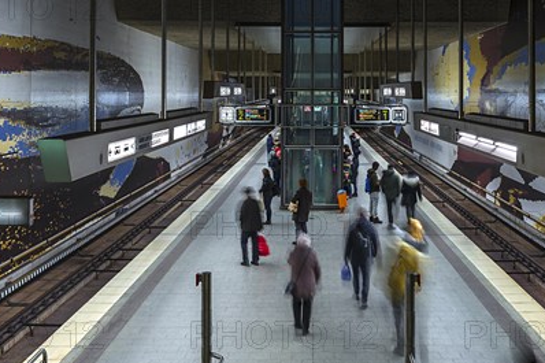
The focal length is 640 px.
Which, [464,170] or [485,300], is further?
[464,170]

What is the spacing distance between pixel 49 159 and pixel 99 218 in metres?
8.94

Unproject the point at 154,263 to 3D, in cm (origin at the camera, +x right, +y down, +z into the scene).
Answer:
(-178, 123, 987)

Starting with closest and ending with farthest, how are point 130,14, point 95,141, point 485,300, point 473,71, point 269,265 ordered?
point 95,141, point 485,300, point 269,265, point 130,14, point 473,71

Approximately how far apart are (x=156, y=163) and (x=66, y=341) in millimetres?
11670

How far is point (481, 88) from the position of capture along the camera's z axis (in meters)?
16.5

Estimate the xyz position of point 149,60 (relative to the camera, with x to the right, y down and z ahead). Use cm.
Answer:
(-324, -321, 1714)

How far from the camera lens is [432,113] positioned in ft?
25.1

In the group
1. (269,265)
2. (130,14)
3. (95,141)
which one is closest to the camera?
(95,141)

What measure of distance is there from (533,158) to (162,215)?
11.4 metres

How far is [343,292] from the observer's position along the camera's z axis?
8368 millimetres

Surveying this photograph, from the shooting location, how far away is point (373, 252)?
828 centimetres

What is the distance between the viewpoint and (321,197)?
1444 centimetres

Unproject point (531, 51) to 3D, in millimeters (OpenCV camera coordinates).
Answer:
(2066, -1035, 4888)

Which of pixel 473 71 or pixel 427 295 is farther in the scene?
pixel 473 71

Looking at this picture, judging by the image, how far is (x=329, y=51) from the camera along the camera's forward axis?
553 inches

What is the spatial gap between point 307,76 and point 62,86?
5.47 metres

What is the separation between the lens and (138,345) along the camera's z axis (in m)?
6.77

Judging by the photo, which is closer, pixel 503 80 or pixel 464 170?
pixel 503 80

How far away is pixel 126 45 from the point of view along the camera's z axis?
586 inches

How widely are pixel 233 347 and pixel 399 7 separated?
8362mm

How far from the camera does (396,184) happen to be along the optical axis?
38.8ft

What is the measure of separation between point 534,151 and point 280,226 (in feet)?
28.9
